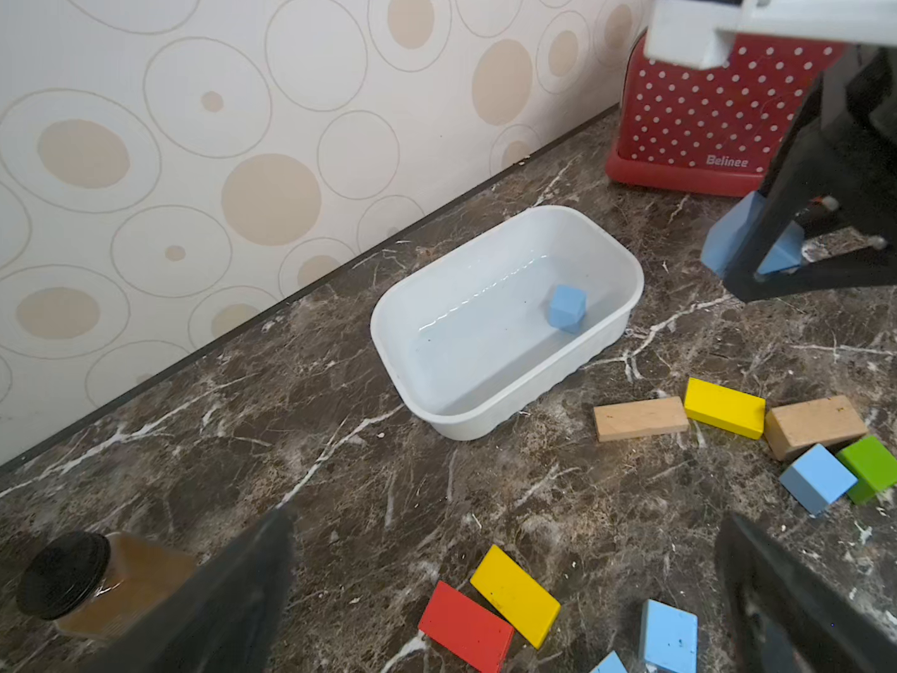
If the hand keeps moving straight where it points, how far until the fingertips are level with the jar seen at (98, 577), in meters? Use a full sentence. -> Projected onto the approach axis, the distance from the fingertips to the jar seen at (98, 577) comes to 0.097 m.
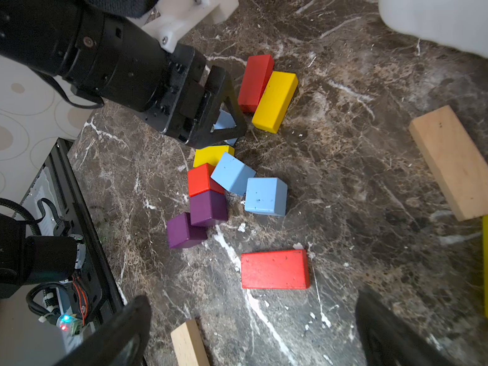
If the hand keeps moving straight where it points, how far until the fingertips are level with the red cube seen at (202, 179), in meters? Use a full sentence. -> Projected onto the approach axis, the distance from the fingertips to the red cube seen at (202, 179) comes to 0.142 m.
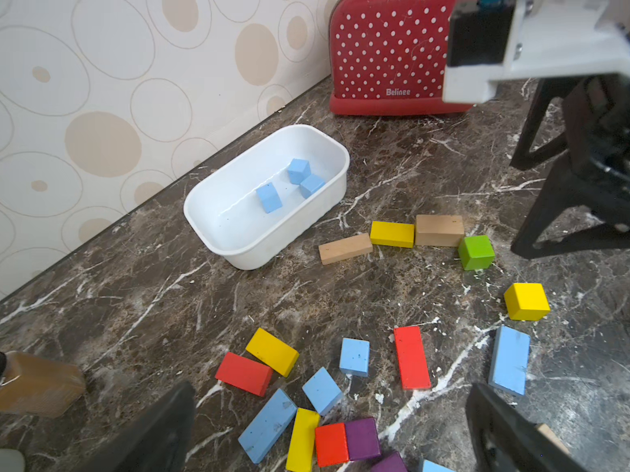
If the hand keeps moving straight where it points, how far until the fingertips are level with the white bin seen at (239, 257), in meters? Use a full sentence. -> Projected onto the approach axis, the distance from the fingertips to the white bin seen at (239, 257) comes to 0.246 m.
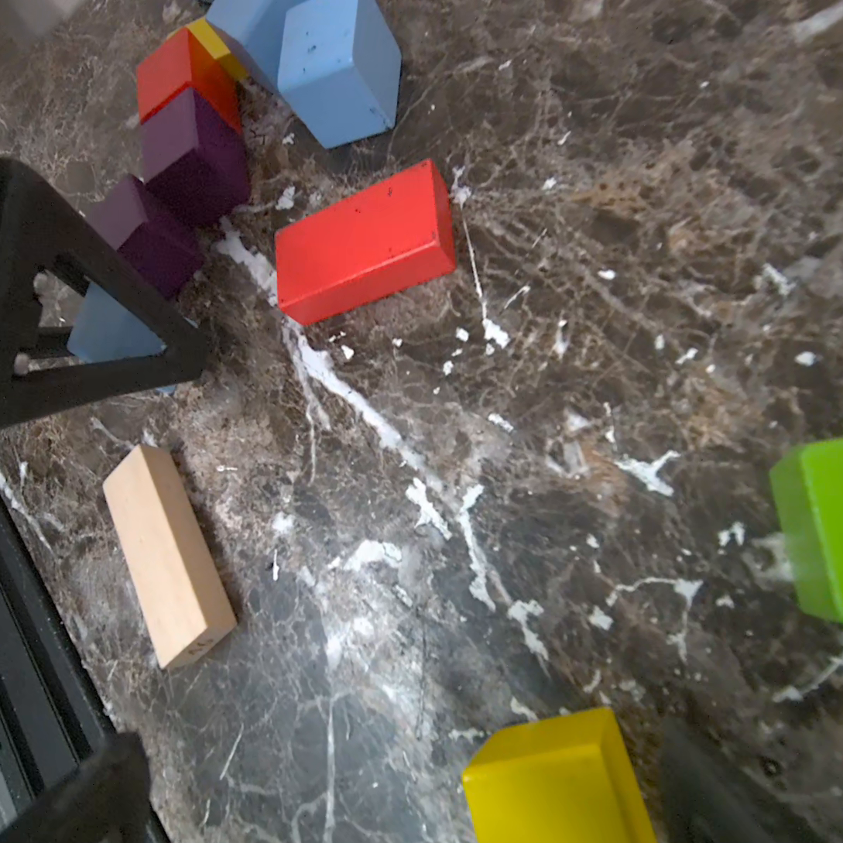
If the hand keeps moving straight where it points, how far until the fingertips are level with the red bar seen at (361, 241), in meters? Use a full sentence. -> Projected onto the approach axis, the distance from the fingertips to the red bar seen at (361, 241) comes to 0.115 m.
